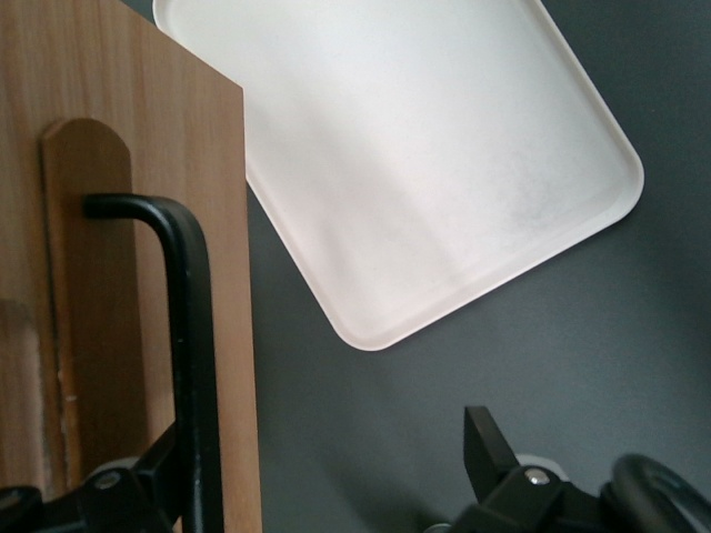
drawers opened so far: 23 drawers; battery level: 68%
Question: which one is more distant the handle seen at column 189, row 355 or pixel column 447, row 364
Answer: pixel column 447, row 364

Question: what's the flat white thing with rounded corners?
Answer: a tray

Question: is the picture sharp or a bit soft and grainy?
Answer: a bit soft and grainy

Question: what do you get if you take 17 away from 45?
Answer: 45 minus 17 is 28.

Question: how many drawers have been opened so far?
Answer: 23 drawers have been opened so far.

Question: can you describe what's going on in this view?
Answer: a wooden panel with a black handle takes up the left side, and a pale tray with rounded corners lies on a dark grey surface next to it. black gripper parts with screws poke in along the bottom edge.

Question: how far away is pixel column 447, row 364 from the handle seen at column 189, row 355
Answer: 0.288 m

